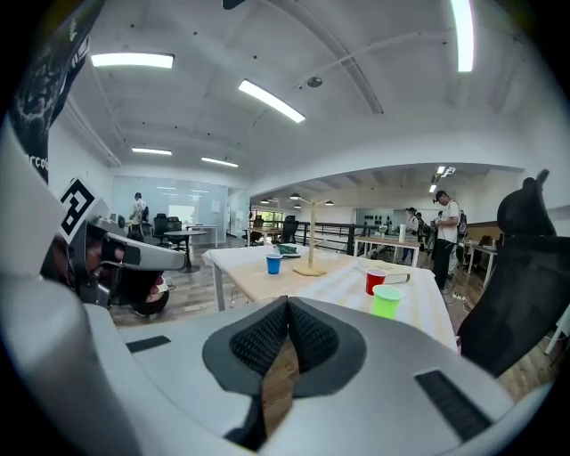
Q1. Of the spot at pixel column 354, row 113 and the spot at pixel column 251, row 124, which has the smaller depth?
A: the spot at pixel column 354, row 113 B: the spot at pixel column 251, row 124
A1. A

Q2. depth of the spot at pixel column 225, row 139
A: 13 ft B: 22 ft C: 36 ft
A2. A

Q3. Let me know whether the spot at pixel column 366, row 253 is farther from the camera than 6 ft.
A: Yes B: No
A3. A

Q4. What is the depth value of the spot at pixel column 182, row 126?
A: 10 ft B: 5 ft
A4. A

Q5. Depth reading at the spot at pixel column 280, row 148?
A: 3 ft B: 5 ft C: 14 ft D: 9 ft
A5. C

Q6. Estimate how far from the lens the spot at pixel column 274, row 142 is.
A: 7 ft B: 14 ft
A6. B

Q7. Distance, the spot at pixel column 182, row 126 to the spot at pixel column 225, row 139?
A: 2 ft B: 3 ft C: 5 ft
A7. C

